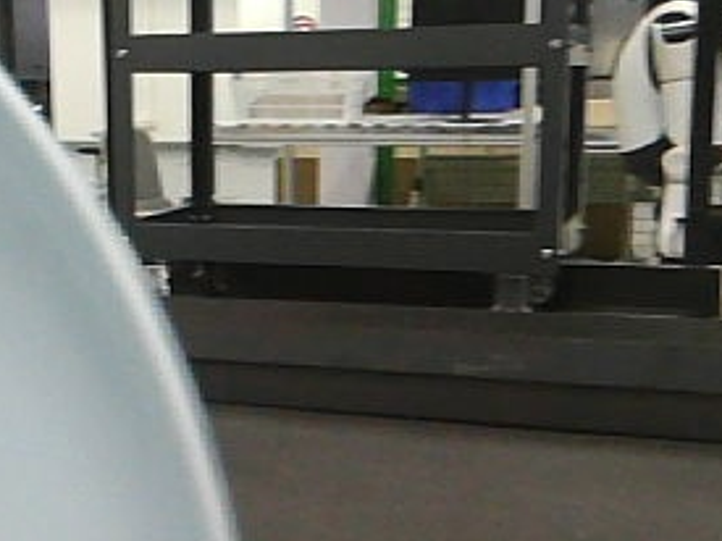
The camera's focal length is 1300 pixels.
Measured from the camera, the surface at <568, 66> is 63.4 inches away.
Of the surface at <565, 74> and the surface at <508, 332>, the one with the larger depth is the surface at <565, 74>.
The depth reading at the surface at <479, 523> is 35.0 inches.
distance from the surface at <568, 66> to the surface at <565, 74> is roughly 0.5 inches
